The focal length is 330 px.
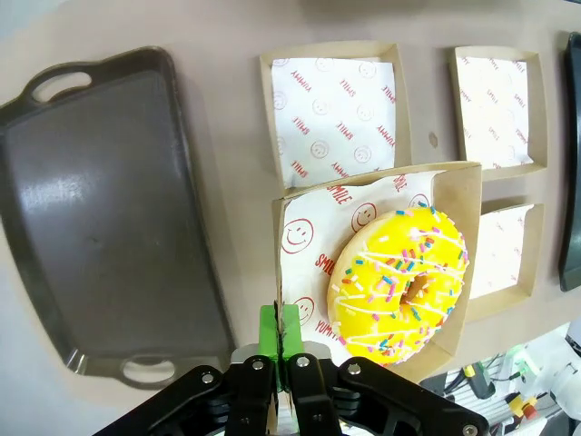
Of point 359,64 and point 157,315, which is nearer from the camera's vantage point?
point 359,64

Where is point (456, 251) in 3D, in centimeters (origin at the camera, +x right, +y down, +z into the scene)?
(8.6, 1.5, 15.5)

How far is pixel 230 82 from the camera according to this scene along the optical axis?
30.0cm

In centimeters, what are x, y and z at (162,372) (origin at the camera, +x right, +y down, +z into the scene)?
(-17.7, 20.9, 40.0)

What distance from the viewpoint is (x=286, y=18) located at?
0.926ft

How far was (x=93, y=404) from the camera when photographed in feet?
1.437

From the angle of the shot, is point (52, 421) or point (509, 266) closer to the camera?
point (509, 266)

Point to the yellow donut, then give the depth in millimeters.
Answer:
(399, 284), 150 millimeters

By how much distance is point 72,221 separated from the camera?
0.332m

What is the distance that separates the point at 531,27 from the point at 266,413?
18.95 inches

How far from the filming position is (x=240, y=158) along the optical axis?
1.066ft

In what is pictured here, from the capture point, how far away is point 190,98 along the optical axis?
30.3 cm

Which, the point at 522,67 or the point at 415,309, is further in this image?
the point at 522,67

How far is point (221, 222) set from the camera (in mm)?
345

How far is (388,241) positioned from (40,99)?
39.0cm

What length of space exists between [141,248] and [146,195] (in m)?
0.063

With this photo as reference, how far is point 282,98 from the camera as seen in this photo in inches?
12.09

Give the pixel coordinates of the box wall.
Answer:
(406, 171)

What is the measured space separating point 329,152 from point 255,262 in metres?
0.144
